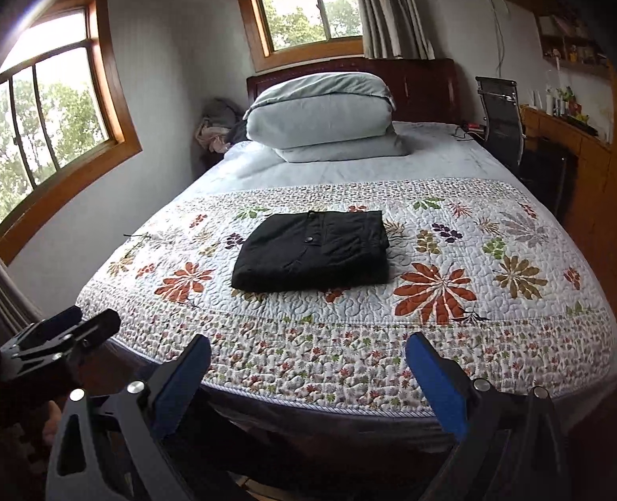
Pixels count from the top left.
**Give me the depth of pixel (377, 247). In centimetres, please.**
~48 centimetres.

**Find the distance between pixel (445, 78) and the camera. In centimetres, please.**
~140 centimetres.

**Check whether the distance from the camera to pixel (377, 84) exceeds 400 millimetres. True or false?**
True.

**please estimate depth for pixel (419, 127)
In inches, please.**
~59 inches.

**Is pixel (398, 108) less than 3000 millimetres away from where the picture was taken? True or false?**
True.

